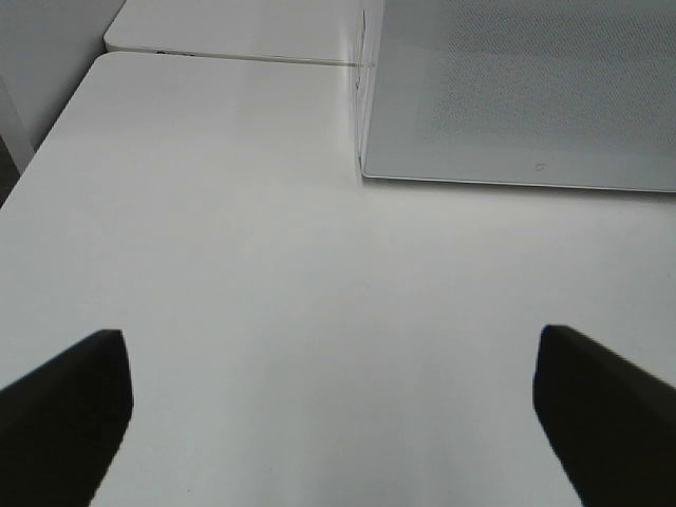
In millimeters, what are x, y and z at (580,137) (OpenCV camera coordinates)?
(222, -84, 477)

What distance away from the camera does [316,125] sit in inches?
23.55

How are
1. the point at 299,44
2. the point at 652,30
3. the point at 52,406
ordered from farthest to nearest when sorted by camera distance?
the point at 299,44 > the point at 652,30 > the point at 52,406

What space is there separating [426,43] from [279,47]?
345 mm

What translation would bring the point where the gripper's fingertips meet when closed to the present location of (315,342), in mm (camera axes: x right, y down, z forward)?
(-16, 57, 290)

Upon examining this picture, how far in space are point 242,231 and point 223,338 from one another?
113 mm

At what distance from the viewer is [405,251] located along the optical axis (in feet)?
1.55

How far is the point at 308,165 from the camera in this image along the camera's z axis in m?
0.55

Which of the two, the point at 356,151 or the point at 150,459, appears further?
the point at 356,151

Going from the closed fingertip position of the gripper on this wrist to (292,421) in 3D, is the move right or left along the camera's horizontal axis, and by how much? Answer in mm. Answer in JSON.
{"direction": "left", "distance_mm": 31}

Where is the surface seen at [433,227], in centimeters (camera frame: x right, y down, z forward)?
(9.3, -0.3, 49.4)

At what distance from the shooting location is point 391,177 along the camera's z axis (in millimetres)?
522

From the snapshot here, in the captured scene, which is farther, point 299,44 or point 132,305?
point 299,44

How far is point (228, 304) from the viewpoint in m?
0.43

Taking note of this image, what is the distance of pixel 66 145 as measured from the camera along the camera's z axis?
565mm

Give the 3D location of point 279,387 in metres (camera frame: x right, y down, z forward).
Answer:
(-0.042, 0.115, 0.385)

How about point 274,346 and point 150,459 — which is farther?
point 274,346

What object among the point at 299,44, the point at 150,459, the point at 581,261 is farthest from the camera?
the point at 299,44

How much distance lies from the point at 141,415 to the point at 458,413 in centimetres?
22.5

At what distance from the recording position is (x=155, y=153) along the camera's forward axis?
0.56 m

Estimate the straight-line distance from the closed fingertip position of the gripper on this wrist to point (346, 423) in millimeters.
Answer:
269

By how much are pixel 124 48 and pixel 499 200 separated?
528mm

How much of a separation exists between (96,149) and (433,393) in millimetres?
426

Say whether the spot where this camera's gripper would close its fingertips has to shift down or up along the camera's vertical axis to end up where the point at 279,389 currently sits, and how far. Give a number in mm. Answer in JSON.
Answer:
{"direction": "down", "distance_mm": 85}

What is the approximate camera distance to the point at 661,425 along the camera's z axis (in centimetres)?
8.0

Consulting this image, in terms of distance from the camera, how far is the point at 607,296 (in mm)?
444

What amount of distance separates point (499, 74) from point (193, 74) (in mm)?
395
